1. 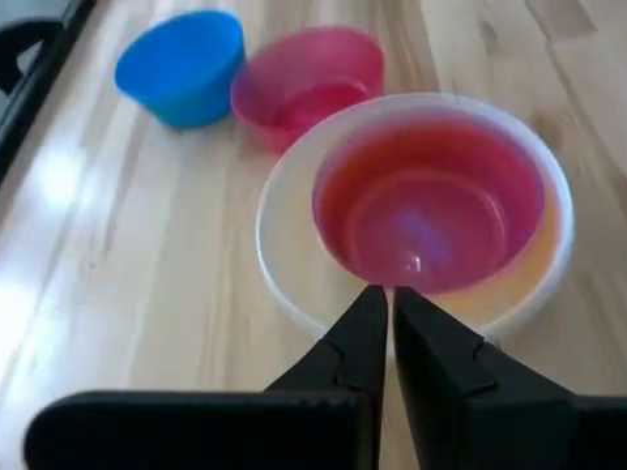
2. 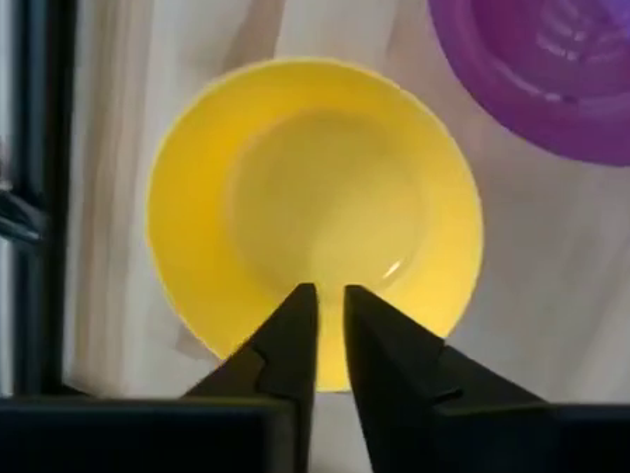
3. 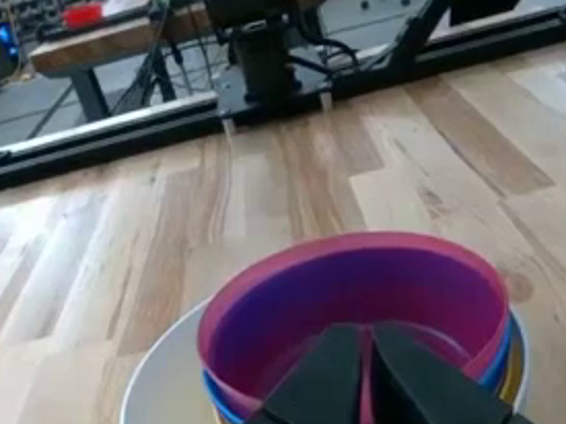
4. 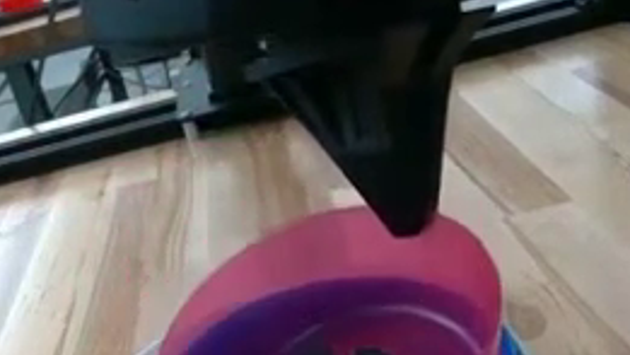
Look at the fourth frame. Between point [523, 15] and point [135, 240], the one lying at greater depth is point [523, 15].
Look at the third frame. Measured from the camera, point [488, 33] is 78.7 centimeters away.
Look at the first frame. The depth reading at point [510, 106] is 33.1 centimeters.
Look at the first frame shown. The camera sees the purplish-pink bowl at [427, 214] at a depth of 26.1 centimeters.
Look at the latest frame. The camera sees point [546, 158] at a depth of 54.5 centimeters.
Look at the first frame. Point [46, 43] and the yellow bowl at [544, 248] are 70.4 centimeters apart.
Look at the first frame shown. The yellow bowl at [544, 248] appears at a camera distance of 19.2 centimeters.
